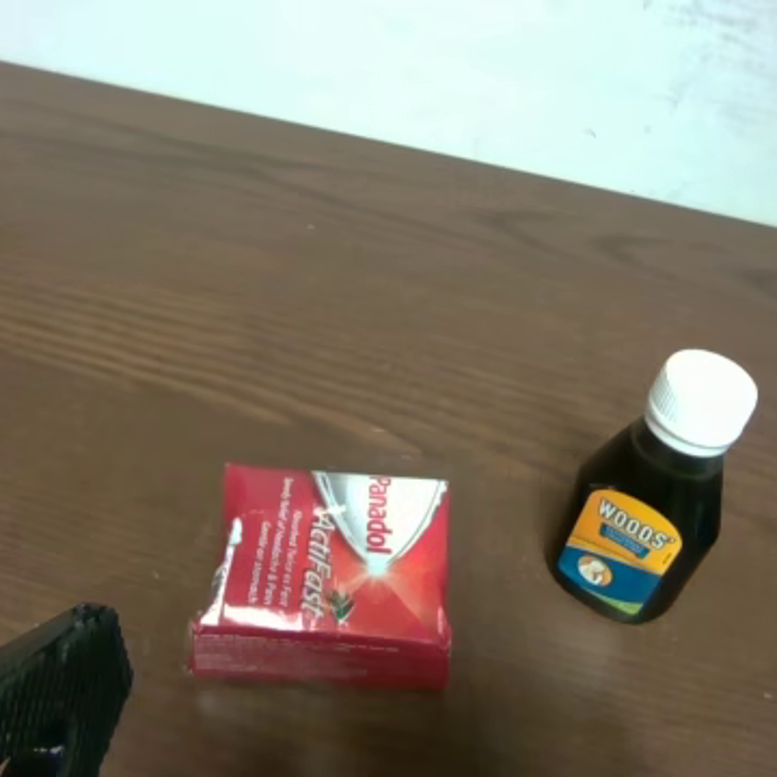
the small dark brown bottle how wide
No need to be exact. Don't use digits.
Forty-eight millimetres.
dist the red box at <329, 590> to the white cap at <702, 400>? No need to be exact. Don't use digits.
One hundred thirty-five millimetres.
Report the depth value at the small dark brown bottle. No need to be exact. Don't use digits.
Two hundred forty-four millimetres.
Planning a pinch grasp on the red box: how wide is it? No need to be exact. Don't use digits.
Seventy-six millimetres.
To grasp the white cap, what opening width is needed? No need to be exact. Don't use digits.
Thirty millimetres.
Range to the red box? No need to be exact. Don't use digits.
Two hundred thirty-three millimetres.
